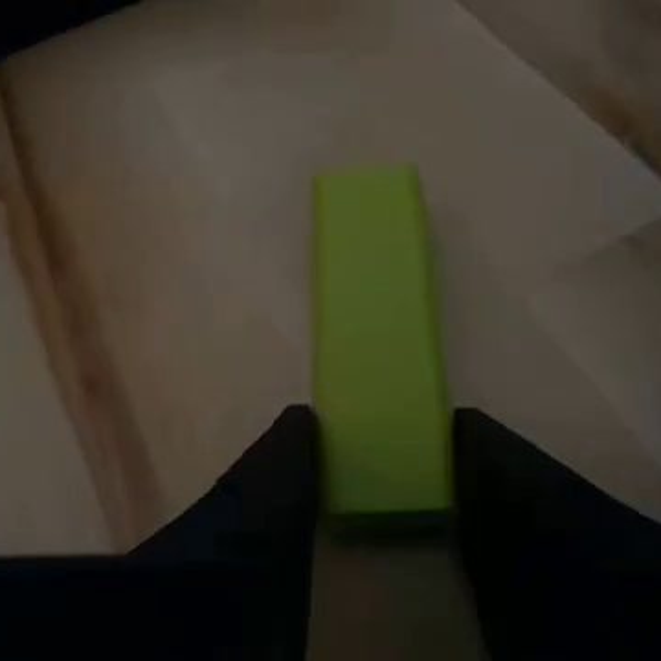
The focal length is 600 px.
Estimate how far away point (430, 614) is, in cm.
9.4
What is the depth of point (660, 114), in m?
0.14
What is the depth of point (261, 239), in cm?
13.5
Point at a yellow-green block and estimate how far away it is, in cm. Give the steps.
Location: (380, 395)
Endpoints: (317, 348), (439, 335)
Apparent span = √((439 − 317)² + (348 − 335)²) = 123 px
Real span ≈ 2.1 cm
Depth = focal length × real span / apparent span = 600 × 2.1 / 123 = 10.2 cm
